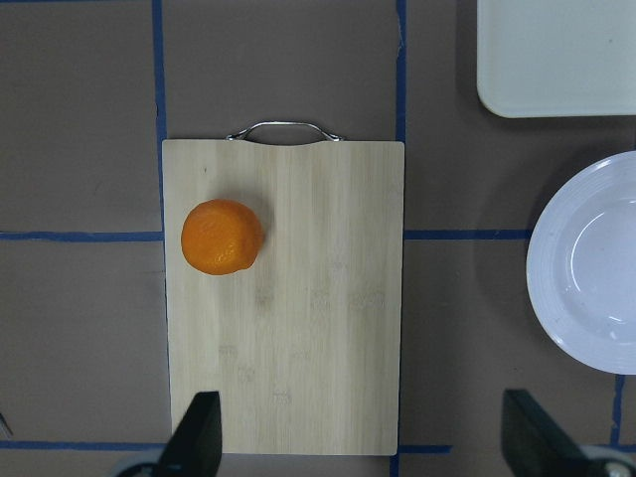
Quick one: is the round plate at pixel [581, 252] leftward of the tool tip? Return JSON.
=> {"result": false}
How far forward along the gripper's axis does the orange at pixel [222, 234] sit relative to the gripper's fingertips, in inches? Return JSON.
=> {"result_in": 8.9}
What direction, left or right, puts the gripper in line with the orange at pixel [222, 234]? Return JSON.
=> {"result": "left"}
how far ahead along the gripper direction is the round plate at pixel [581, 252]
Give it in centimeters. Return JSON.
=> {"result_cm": 28.3}
